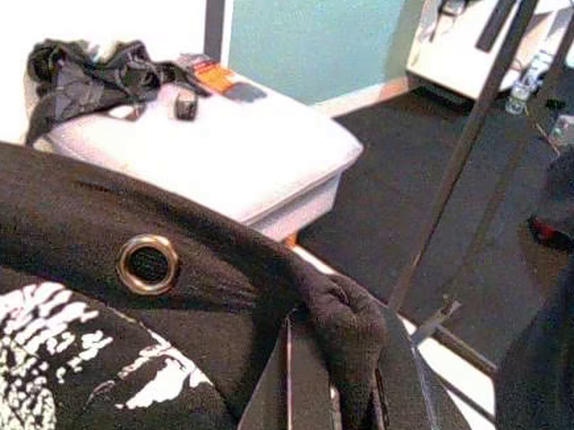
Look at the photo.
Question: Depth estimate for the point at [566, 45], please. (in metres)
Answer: 0.814 metres

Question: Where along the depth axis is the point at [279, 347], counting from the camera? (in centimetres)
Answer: 8.0 centimetres

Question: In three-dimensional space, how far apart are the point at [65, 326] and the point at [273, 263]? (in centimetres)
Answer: 5.9 centimetres

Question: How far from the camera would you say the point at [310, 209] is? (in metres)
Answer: 1.137 metres

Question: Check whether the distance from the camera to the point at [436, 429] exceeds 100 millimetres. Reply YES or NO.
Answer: NO

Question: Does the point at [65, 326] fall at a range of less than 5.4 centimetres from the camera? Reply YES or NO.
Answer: NO

